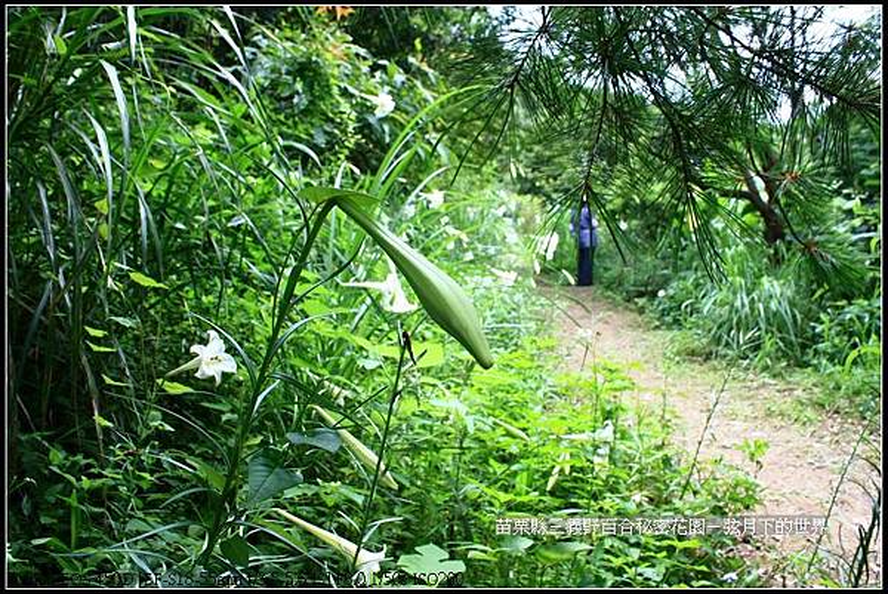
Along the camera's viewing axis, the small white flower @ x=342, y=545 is 46 inches out.
